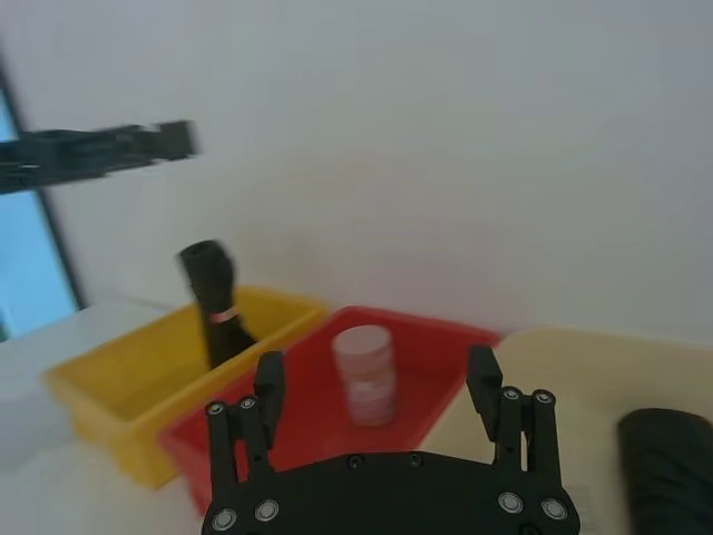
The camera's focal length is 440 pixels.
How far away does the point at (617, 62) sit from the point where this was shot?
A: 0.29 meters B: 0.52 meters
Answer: A: 0.29 meters
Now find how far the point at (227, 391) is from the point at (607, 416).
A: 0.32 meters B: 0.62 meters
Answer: A: 0.32 meters
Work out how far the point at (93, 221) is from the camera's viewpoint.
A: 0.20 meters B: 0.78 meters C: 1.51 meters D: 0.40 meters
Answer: B: 0.78 meters
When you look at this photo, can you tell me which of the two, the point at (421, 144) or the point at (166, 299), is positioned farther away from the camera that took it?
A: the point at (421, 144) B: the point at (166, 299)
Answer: B: the point at (166, 299)
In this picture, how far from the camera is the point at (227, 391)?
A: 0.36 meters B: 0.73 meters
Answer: A: 0.36 meters
